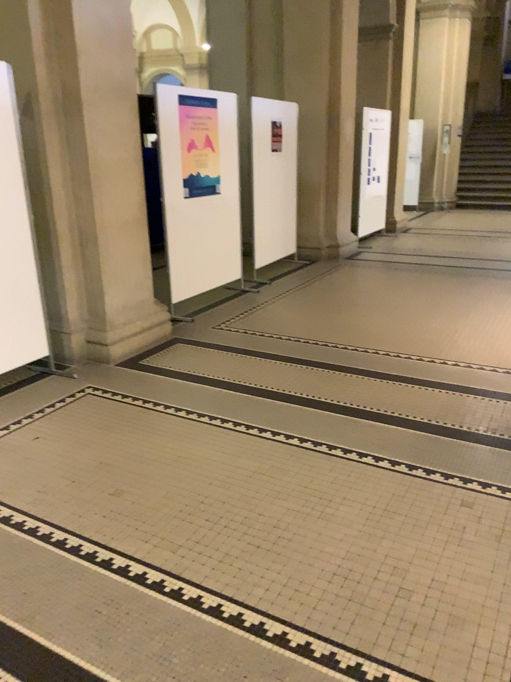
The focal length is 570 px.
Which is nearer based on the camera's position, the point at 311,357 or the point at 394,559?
the point at 394,559

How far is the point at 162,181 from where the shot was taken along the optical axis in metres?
4.83

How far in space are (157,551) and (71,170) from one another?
2627mm

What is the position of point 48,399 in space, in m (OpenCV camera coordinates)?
(-1.27, 0.41, 3.48)

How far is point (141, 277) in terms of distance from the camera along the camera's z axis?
432 centimetres

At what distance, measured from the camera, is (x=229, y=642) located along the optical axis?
1.73m

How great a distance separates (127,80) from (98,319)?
168cm

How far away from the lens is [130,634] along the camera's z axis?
1.77 meters

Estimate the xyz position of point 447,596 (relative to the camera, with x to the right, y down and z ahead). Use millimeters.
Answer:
(642, 876, 1884)

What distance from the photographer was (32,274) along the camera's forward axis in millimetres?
3633

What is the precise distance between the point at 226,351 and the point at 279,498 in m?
1.94

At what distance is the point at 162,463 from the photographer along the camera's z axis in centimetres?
275

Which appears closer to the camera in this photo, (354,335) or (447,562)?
(447,562)

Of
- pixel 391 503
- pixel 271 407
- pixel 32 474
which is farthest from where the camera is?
pixel 271 407

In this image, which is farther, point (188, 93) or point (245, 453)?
point (188, 93)

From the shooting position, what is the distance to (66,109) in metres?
3.63

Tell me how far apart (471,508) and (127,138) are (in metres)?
3.23

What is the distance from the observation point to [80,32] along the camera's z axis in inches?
138

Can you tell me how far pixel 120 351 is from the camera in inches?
163

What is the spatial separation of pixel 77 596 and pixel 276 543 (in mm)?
736

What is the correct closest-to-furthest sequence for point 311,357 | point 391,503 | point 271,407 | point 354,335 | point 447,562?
point 447,562
point 391,503
point 271,407
point 311,357
point 354,335

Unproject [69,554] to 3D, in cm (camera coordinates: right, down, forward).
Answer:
(-70, 83, 214)

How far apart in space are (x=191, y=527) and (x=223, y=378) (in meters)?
1.58
